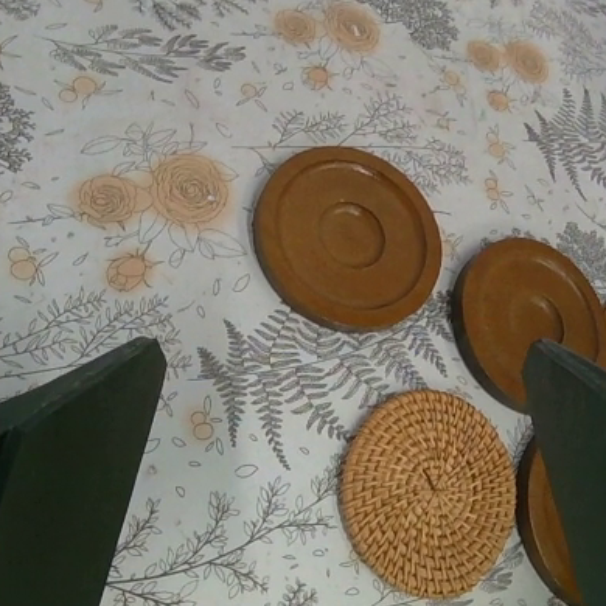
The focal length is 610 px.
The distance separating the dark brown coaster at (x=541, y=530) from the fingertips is 22.4 centimeters.
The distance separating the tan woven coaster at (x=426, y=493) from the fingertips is 18.1 centimeters.
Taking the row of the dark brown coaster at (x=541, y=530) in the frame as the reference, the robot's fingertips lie above it.
